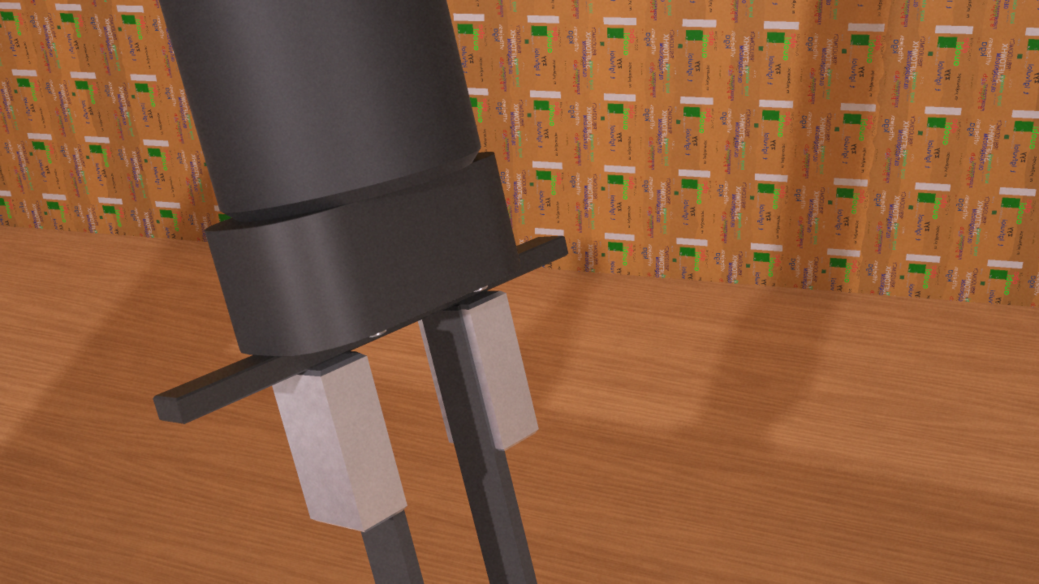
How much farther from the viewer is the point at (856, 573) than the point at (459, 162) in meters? 1.474 m
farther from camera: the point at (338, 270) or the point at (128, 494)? The point at (128, 494)
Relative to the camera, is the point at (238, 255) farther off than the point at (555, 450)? No
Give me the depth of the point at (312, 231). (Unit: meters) 0.251 m
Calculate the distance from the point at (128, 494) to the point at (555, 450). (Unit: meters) 0.748 m
